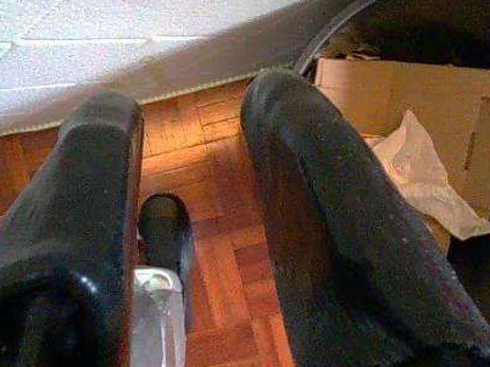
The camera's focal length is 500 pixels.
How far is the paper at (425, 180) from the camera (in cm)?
47.7
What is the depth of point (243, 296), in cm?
69.8
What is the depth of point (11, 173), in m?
0.70
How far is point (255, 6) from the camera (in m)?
0.41
